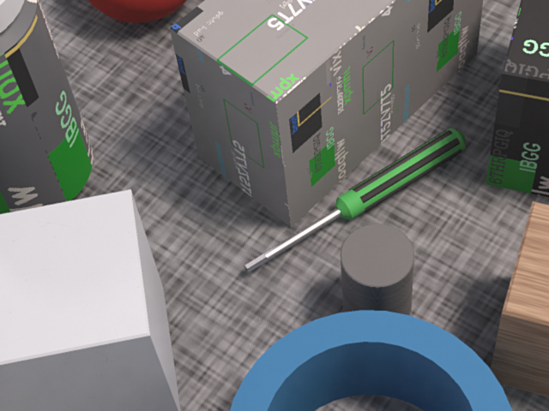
Can you tell how far the screwdriver at (379,187) is from the camera? (in cm) Return JSON.
Answer:
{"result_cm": 48.9}
what is distance of the cylinder at (377,270) to the camera
(in cm) Return JSON.
Answer:
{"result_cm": 43.1}
Give me the depth of pixel (396,300). (in cm) Return JSON.
Answer:
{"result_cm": 44.0}
Pixel (380,72) closer than 69 cm to the lens? Return JSON.
Answer:
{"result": true}
Checking: how far is pixel (350,201) from my camera right now? (in cm) Return JSON.
Answer:
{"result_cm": 48.6}
Tell me the distance from the viewpoint to pixel (201,303). (in cm) Return JSON.
Answer:
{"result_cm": 47.7}
Report the depth value at pixel (268,344). (in cm) Return JSON.
Answer:
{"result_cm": 46.4}
pixel (437,93) vs pixel (101,223), which is further away
Return JSON.
Answer:
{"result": "pixel (437,93)"}
